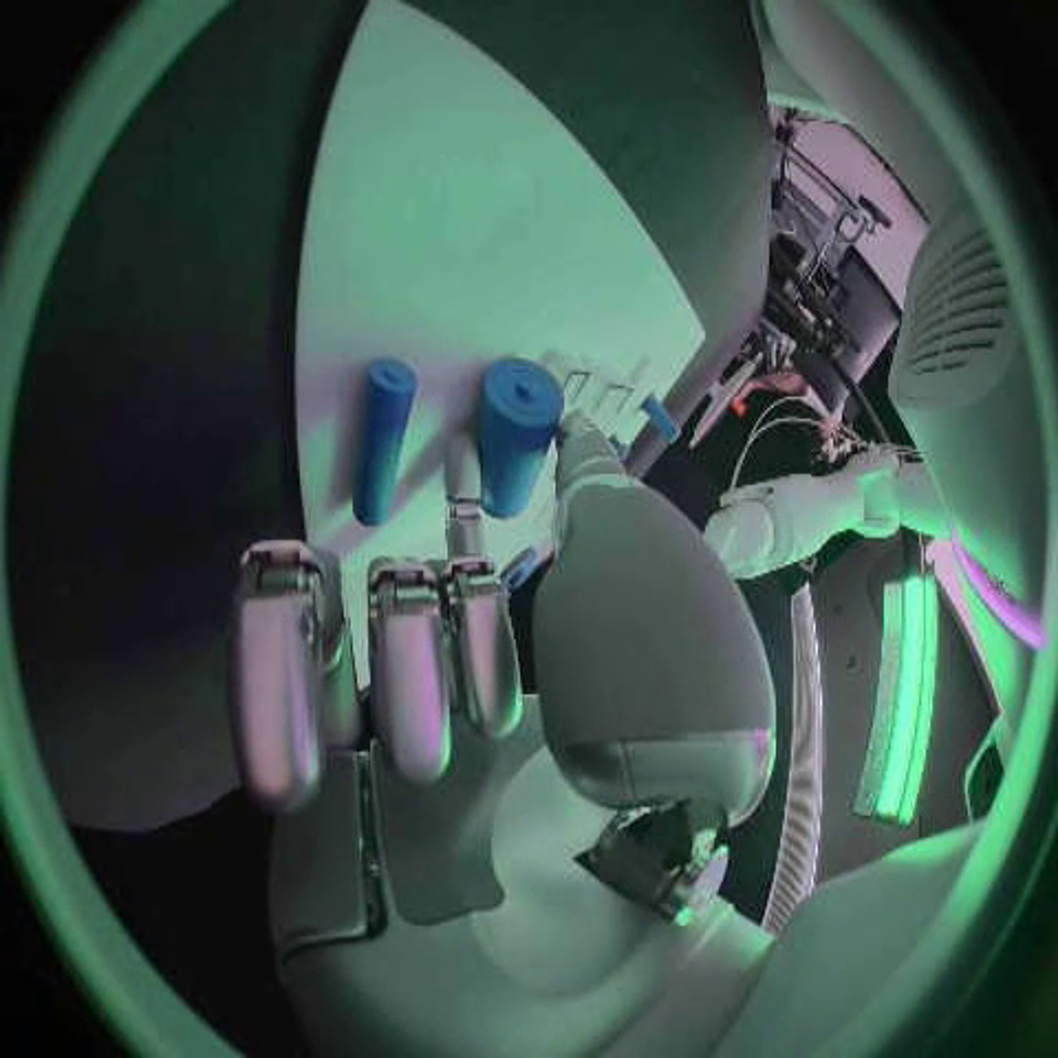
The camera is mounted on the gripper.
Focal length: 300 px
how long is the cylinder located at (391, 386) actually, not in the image approximately 4.7 centimeters
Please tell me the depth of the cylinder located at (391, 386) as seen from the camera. approximately 7.4 centimeters
